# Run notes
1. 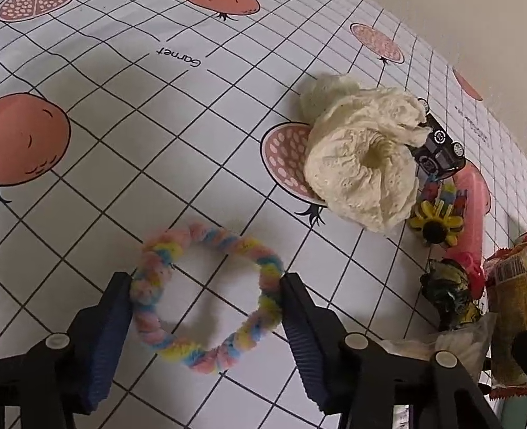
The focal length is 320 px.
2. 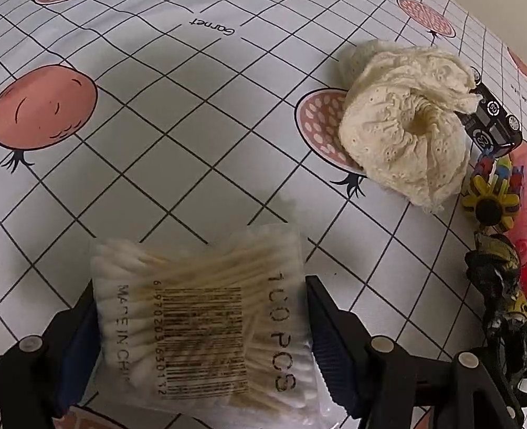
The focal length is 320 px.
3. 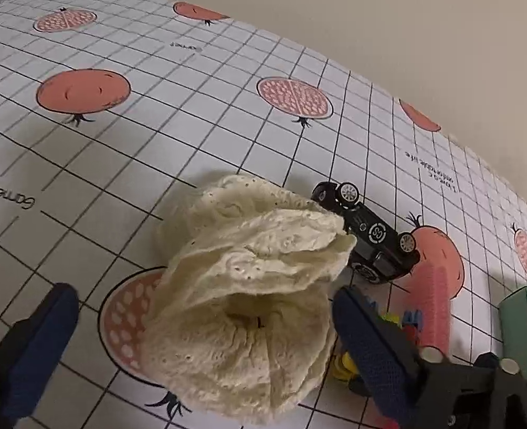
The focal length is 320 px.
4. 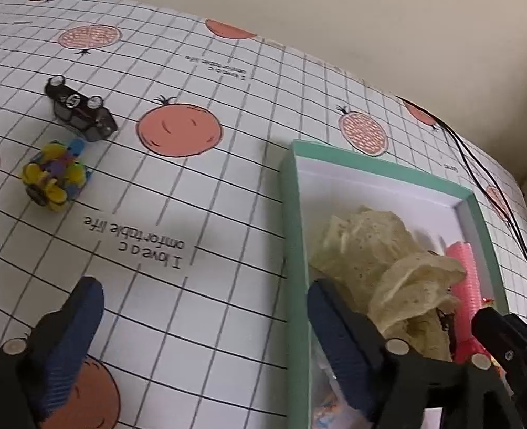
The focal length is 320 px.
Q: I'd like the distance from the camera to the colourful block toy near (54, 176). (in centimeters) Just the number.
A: 15.5
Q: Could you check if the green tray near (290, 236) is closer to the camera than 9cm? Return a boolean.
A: false
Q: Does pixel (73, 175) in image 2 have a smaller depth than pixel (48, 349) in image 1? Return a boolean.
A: false
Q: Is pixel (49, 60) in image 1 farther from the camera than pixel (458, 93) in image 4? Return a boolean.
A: false
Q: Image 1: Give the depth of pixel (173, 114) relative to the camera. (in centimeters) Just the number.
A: 17.3
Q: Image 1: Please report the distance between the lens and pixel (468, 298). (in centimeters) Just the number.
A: 16.1
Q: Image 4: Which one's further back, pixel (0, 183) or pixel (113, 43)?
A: pixel (113, 43)
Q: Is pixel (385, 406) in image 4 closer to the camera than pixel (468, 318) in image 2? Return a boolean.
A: true
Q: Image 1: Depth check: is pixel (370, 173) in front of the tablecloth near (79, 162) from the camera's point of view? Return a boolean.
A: false
